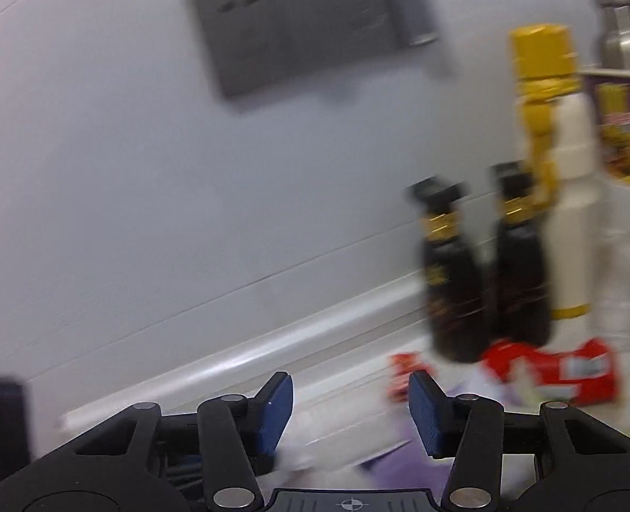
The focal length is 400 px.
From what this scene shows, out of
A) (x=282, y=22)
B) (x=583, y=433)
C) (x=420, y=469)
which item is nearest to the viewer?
(x=583, y=433)

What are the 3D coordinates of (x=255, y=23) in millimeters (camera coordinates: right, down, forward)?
(-47, -170, 260)

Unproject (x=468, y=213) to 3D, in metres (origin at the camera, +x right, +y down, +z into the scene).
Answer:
(0.139, -0.040, 0.350)

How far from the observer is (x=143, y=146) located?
280 mm

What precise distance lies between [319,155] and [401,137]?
6.9 cm

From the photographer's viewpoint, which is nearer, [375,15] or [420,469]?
[420,469]

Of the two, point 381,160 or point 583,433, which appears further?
point 381,160

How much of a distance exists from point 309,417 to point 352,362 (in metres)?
0.07

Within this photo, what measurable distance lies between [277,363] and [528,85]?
31.4 centimetres

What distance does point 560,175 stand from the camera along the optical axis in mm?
264

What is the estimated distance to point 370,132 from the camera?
31.1 cm

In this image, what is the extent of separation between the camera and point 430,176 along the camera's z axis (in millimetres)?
334

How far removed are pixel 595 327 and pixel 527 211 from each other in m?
0.13

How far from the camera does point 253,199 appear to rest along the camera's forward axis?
0.31m

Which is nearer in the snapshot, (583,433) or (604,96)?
(583,433)

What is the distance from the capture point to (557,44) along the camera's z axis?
22.9cm

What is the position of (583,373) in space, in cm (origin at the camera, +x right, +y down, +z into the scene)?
(18.5, 8.0, 22.7)

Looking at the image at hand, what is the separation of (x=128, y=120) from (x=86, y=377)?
0.24 metres

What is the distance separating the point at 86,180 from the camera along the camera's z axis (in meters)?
0.28

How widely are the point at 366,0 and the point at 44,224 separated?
30.9 centimetres

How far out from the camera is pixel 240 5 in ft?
0.83

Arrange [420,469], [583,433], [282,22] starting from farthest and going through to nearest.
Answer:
[282,22], [420,469], [583,433]

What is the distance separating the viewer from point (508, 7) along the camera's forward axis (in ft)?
0.94
